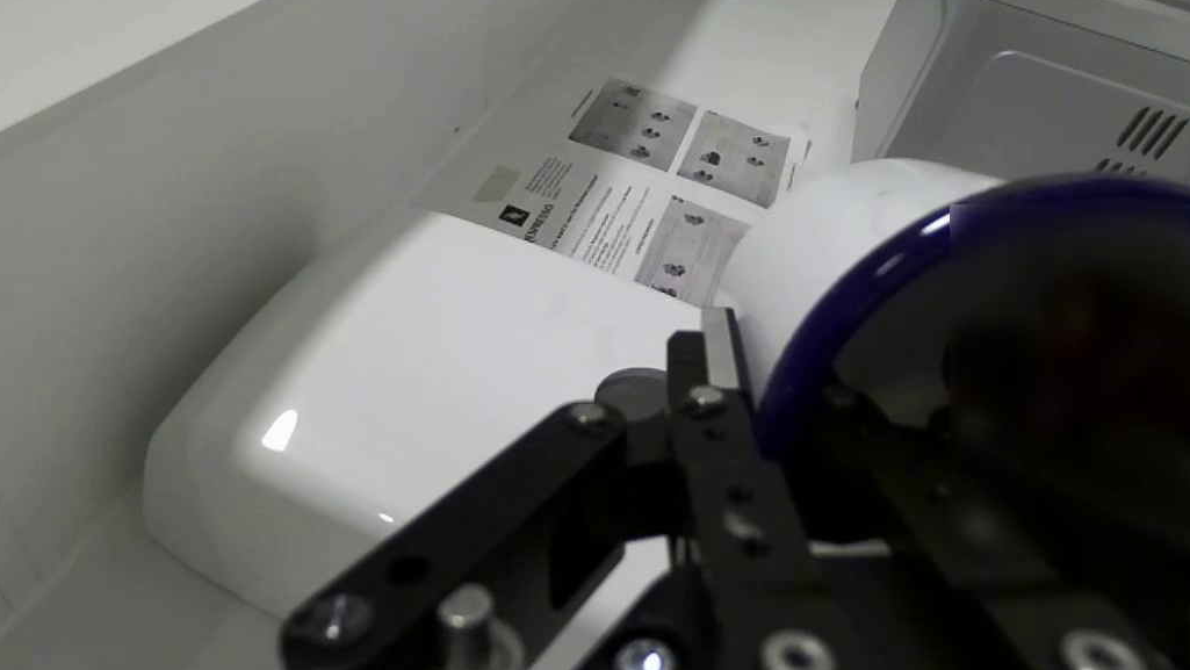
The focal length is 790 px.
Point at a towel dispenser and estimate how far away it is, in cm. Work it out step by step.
Position in the image: (427, 359)
Edge pixels: (154, 536), (568, 261)
Size in pixels = √((568 − 154)² + (536 − 261)²) = 497 px
True size ≈ 29.2 cm
Depth = focal length × true size / size in pixels = 790 × 29.2 / 497 = 46.4 cm
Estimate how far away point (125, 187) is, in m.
0.37
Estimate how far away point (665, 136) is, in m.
0.94
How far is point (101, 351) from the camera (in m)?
0.41
